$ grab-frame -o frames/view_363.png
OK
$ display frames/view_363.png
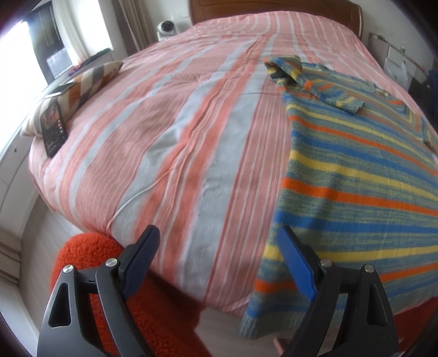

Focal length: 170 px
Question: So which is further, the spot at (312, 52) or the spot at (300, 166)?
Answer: The spot at (312, 52)

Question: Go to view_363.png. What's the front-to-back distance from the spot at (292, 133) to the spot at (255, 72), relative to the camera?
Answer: Approximately 4.4 inches

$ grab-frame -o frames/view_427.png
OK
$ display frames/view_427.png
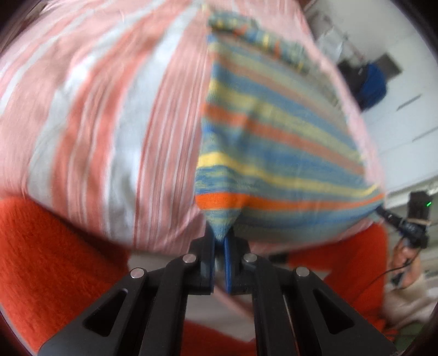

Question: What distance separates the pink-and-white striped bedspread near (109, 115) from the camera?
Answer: Approximately 4.3 inches

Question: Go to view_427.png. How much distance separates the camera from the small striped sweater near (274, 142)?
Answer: Approximately 6.5 inches

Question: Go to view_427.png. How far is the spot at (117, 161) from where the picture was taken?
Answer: Approximately 4.2 inches

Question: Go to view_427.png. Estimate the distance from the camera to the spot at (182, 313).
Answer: Approximately 1.9 inches

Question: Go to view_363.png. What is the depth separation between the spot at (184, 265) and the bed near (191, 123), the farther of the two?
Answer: Approximately 2.7 inches

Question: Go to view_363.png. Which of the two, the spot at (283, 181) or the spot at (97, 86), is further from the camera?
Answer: The spot at (97, 86)

